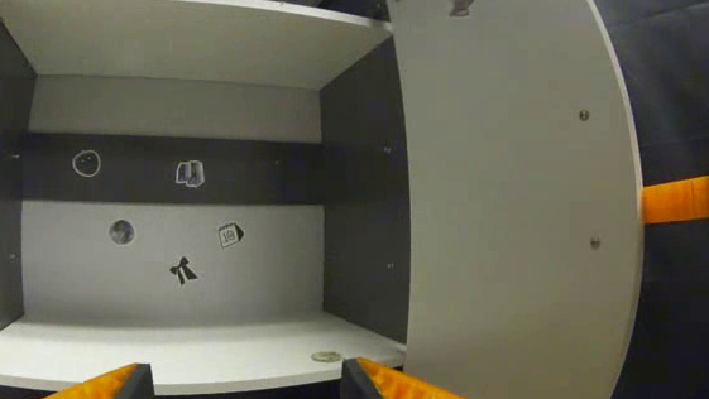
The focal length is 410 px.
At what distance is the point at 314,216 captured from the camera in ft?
2.258

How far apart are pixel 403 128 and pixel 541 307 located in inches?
11.00

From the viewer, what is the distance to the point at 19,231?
0.447 meters

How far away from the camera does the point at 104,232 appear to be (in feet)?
1.701

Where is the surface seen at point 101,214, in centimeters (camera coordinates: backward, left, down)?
(-51.8, 37.4, 2.9)

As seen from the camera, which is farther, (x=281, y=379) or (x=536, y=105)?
(x=281, y=379)

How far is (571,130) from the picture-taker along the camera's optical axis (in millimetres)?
274

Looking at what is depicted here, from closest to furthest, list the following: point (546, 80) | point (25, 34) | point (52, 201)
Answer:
point (546, 80) → point (25, 34) → point (52, 201)

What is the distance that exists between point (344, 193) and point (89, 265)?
1.370 ft

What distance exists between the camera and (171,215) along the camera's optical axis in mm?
570

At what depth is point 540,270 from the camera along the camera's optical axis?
0.302 m

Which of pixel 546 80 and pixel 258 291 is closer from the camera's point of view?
pixel 546 80

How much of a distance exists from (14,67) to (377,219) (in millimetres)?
553

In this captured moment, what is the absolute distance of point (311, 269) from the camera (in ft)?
2.236

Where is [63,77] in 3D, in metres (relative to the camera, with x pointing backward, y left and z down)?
(-0.495, 0.454, -0.225)

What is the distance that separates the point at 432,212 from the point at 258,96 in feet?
1.307

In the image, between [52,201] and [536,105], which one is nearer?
[536,105]

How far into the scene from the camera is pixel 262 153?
0.649 meters

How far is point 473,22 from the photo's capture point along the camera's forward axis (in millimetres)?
348

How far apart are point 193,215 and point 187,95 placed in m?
0.225

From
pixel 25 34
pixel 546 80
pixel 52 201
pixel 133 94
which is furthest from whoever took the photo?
pixel 133 94

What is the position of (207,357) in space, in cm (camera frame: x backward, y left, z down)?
(-40.7, 15.5, 20.9)

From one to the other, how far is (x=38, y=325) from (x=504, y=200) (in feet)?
1.971
